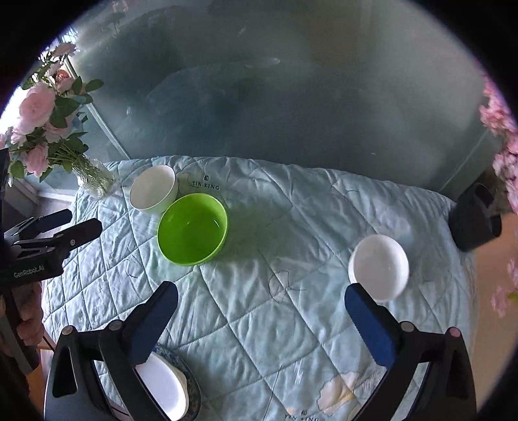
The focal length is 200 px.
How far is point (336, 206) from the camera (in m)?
0.354
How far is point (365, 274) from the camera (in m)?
0.293
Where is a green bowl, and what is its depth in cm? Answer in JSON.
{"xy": [193, 228], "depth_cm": 35.1}
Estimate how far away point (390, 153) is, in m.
0.413
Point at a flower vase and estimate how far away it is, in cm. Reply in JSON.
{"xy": [96, 180], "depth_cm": 39.7}
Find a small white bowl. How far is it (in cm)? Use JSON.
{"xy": [153, 192], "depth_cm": 41.2}
